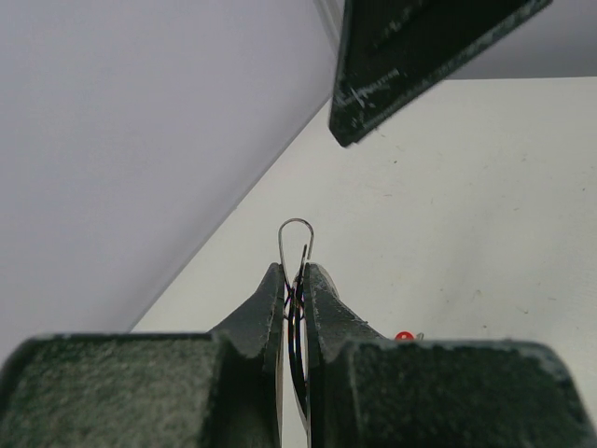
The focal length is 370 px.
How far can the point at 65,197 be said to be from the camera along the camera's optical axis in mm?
541

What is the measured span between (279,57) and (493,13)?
2.321 feet

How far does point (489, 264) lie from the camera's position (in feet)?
1.396

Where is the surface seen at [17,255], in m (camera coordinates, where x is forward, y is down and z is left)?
(0.515, 0.039, 0.402)

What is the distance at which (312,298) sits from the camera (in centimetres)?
10.5

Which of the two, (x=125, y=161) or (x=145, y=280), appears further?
(x=145, y=280)

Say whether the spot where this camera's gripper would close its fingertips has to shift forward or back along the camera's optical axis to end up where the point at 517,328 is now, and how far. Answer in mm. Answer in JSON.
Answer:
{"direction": "forward", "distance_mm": 221}

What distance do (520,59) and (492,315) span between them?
0.485 metres

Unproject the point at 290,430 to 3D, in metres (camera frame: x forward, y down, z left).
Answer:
(0.406, 0.227, 0.009)

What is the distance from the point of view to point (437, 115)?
0.633m

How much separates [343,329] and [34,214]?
58.5cm

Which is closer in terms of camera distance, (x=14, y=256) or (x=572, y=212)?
(x=572, y=212)

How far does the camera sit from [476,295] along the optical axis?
410mm

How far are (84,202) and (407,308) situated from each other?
1.629ft

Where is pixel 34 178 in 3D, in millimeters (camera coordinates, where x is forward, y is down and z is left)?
(507, -69, 372)

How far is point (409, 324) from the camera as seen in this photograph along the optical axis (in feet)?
1.387

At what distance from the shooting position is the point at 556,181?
45.4cm

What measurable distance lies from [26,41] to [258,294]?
554mm

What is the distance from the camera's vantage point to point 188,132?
2.138 ft

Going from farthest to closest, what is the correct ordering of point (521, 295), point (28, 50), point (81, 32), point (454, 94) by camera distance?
point (454, 94), point (81, 32), point (28, 50), point (521, 295)

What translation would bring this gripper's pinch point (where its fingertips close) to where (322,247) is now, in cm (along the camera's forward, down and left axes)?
(40.8, 1.2, -3.5)

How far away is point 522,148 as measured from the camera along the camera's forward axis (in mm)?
508

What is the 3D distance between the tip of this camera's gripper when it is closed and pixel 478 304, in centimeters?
32.9

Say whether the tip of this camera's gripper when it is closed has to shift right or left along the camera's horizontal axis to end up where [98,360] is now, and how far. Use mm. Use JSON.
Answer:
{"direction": "left", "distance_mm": 19}

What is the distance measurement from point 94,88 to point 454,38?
1.846ft

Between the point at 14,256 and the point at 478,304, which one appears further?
the point at 14,256

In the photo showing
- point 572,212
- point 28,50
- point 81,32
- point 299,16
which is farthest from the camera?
point 299,16
